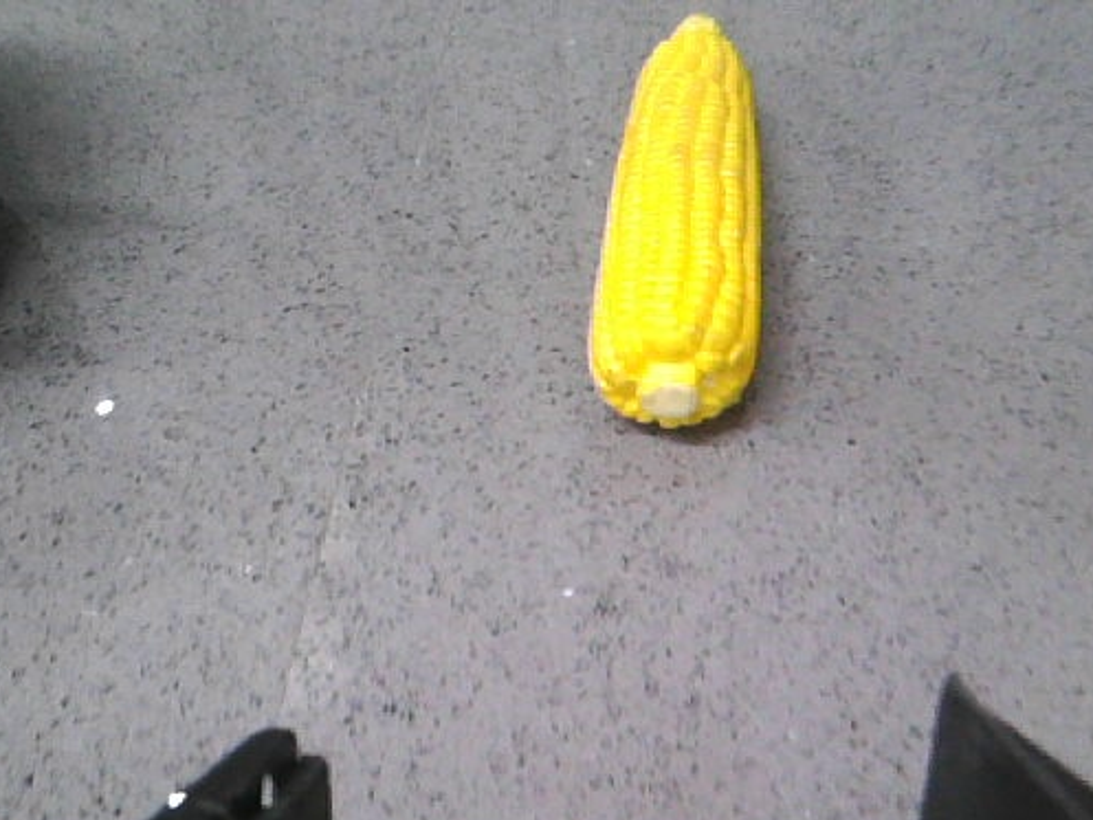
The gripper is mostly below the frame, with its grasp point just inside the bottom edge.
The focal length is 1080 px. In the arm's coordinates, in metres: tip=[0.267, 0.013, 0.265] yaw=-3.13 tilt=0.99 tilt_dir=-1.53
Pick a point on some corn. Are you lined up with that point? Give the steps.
Corn: pixel (678, 302)
Going straight down, the gripper lands: below the picture
Error right in the picture ≈ 0.014 m
Error up in the picture ≈ 0.182 m
Picture right, in the arm's axes = (cos(yaw), sin(yaw)) = (cos(-3.13), sin(-3.13)) = (-1.000, -0.012)
Picture up, in the arm's axes = (-sin(yaw), cos(yaw)) = (0.012, -1.000)
Move = error right · picture right + error up · picture up = 0.014 · (-1.000, -0.012) + 0.182 · (0.012, -1.000) = (-0.012, -0.182) m
Target = tip + move = (0.267, 0.013) + (-0.012, -0.182) = (0.255, -0.169) m
Length of the move = √((-0.012)² + (-0.182)²) = 0.182 m
Lined up (within 0.02 m)? 0.182 ≥ 0.02, so no
